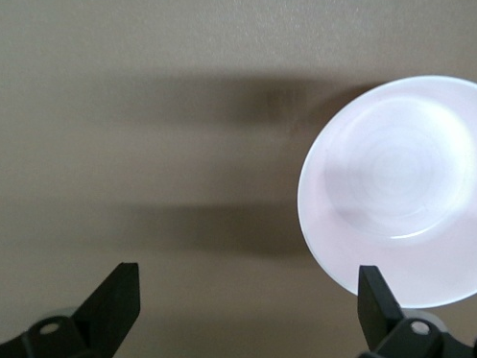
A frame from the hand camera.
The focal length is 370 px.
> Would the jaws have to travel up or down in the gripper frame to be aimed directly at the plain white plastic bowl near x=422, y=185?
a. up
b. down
a
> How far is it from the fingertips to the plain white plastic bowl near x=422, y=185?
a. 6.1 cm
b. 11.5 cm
b
